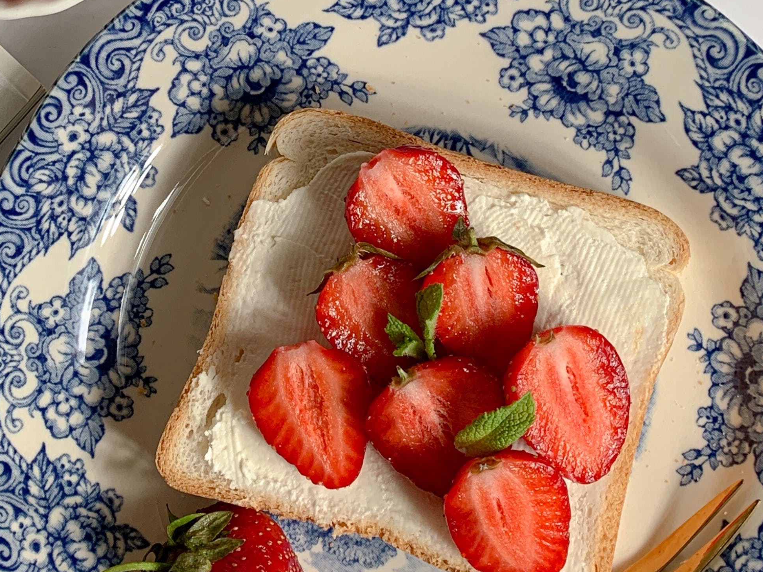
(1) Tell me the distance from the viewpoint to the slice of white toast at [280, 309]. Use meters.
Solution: 0.487
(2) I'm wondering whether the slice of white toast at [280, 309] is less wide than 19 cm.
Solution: Yep.
